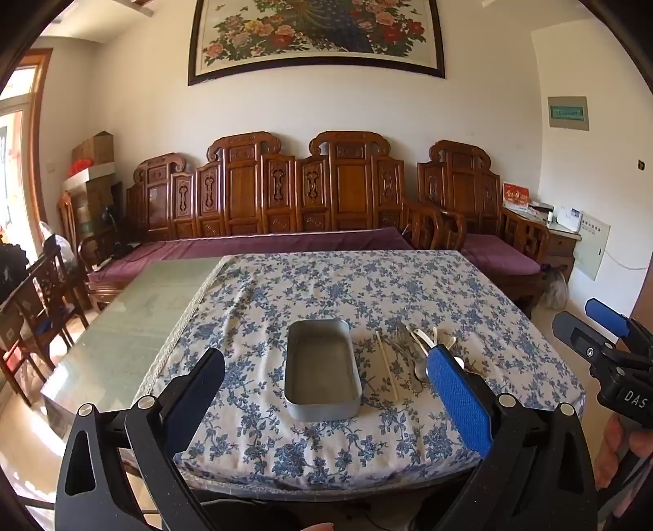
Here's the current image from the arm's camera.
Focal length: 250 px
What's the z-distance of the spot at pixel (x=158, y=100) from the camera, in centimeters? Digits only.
121.5

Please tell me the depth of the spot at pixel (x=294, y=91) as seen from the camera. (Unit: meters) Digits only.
1.298

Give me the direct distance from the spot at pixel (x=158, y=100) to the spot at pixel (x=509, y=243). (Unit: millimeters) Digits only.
2803

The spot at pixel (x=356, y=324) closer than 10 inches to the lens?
No.

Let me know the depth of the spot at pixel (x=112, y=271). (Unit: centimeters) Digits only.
110.9

